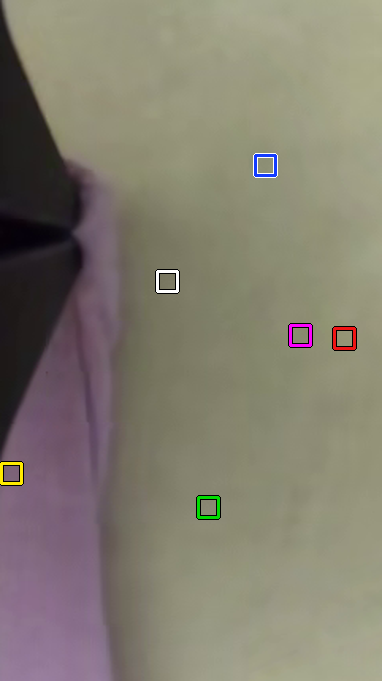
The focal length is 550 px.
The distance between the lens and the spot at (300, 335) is 16.3 cm.
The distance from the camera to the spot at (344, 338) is 16.5 cm.
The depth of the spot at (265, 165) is 15.2 cm.
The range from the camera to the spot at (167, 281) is 15.7 cm.
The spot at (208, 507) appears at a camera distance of 17.3 cm.
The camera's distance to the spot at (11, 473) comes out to 14.8 cm.
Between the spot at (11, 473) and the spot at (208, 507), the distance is 6.3 cm.
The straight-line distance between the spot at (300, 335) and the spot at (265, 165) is 5.2 cm.
